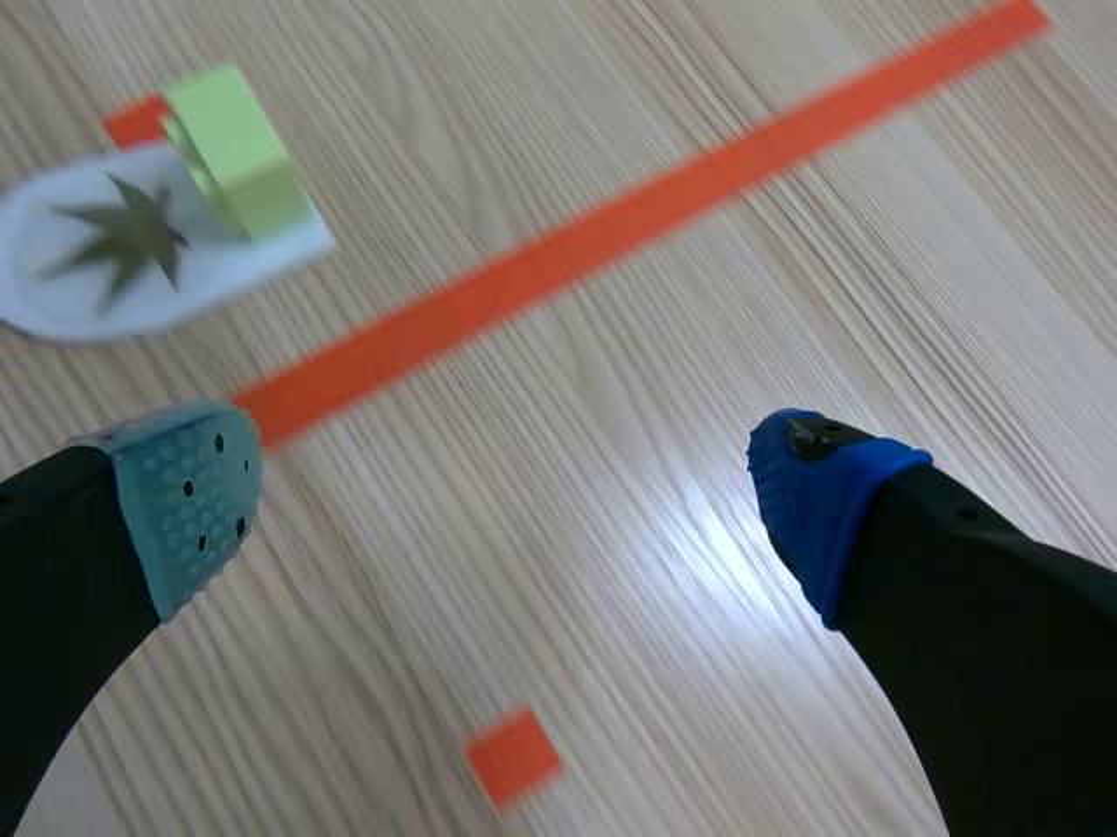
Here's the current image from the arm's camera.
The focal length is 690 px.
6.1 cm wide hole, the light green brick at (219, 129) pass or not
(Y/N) Y
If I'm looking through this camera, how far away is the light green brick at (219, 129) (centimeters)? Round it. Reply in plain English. About 18 cm from the camera.
